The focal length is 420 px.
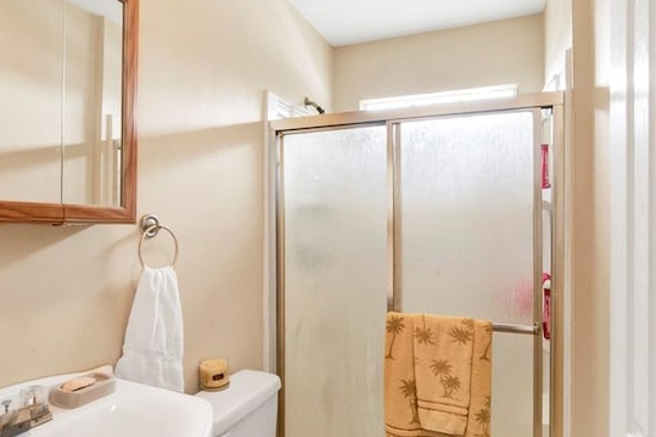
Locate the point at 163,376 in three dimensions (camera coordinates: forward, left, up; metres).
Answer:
(1.21, 0.49, -0.47)

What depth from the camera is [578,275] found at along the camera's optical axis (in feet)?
5.07

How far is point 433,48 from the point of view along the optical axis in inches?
108

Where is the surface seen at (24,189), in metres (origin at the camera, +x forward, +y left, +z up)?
(0.91, 0.68, 0.07)

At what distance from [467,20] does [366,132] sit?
1.24 metres

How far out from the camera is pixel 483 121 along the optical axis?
1.72m

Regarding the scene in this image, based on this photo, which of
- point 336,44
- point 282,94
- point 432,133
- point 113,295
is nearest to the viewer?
point 113,295

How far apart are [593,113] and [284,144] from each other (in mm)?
1271

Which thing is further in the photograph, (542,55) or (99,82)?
(542,55)

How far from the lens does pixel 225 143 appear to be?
175 centimetres

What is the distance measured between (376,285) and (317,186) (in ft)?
1.78

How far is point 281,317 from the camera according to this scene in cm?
206

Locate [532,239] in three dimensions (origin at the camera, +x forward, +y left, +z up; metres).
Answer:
(1.66, -0.78, -0.08)

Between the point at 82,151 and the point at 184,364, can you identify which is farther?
the point at 184,364

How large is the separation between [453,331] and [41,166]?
1.44 m

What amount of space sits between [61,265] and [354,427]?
1.47 meters

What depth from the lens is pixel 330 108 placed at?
295 cm

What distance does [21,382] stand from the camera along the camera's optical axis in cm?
95

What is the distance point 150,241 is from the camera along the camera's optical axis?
1.34 meters

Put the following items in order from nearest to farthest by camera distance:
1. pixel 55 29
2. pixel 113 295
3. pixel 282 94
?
pixel 55 29 → pixel 113 295 → pixel 282 94

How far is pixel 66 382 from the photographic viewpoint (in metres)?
0.98

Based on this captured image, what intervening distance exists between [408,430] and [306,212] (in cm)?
103

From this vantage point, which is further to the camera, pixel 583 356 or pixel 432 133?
pixel 432 133
